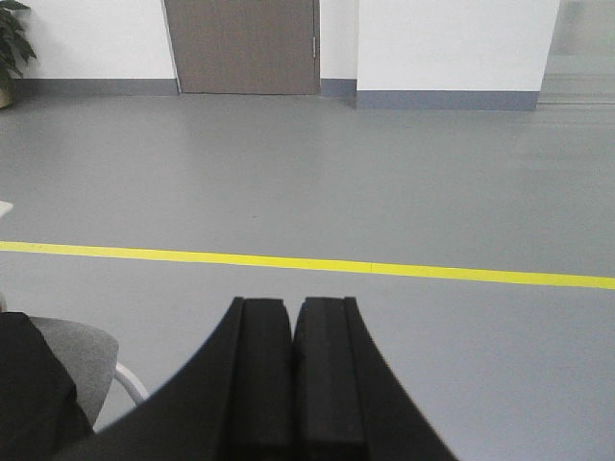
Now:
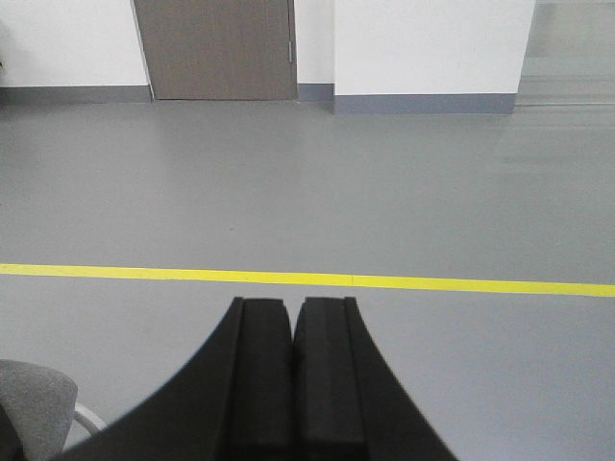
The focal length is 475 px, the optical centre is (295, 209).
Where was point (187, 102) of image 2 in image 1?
[212, 95]
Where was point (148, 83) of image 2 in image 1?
[175, 76]
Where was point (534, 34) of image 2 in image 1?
[558, 32]
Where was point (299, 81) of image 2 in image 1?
[322, 76]
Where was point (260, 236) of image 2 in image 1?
[282, 224]
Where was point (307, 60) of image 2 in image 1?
[330, 56]
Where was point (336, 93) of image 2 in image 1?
[359, 88]
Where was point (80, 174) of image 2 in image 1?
[110, 162]
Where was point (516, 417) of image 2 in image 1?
[527, 398]
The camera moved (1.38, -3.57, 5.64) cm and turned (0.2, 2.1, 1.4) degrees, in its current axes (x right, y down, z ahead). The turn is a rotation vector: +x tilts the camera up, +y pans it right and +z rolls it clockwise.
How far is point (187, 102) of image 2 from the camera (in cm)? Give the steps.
Match in image 1: (212, 95)
Lens distortion: small
With the camera's turn undone = (212, 95) rotated by (-0.2, -2.1, -1.4) degrees = (191, 98)
Shift in x = 191 − 187 = 4 px, too small to triangulate
Depth by eye ≈ 300.1 cm
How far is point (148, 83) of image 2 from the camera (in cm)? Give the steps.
Match in image 1: (175, 76)
Lens distortion: small
With the camera's turn undone = (175, 76) rotated by (-0.2, -2.1, -1.4) degrees = (153, 80)
Shift in x = 153 − 148 = 5 px, too small to triangulate
Depth by eye ≈ 298.9 cm
